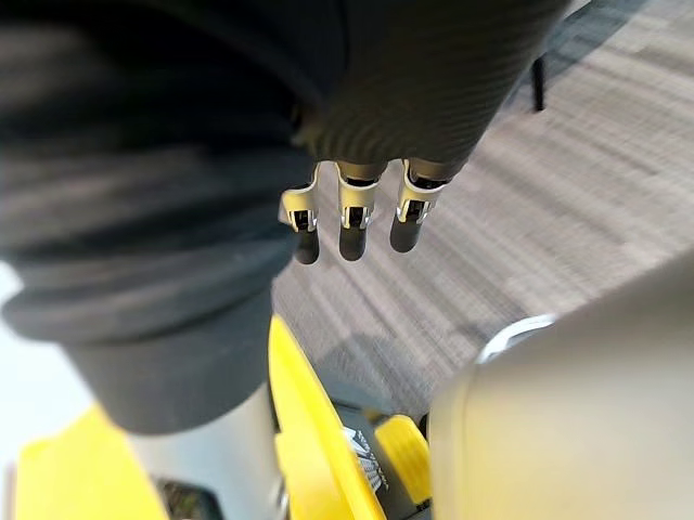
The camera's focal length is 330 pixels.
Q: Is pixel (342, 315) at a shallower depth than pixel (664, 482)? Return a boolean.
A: False
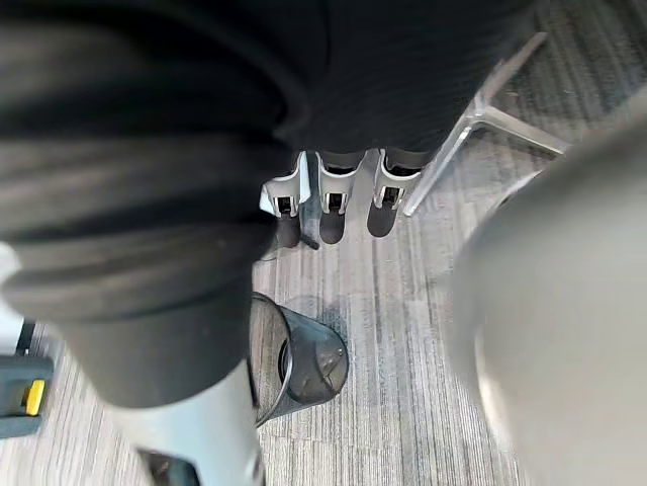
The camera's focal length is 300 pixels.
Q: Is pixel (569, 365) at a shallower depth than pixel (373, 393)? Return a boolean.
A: True
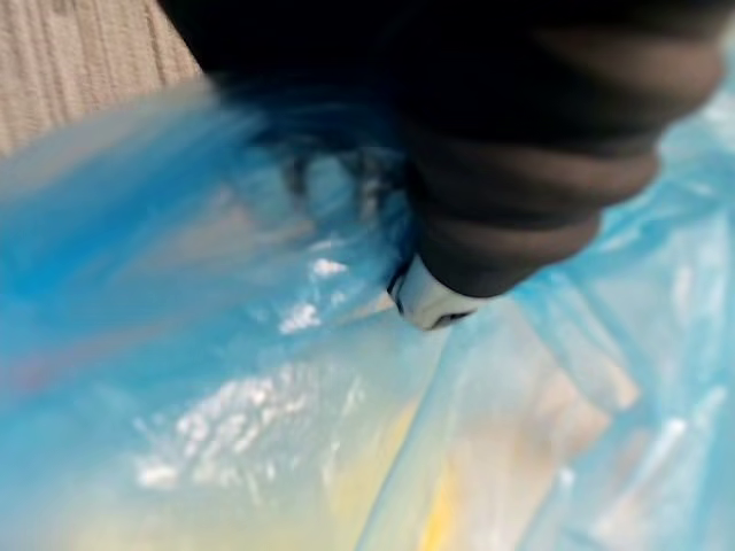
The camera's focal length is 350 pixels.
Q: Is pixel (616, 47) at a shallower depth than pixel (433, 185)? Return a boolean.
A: True
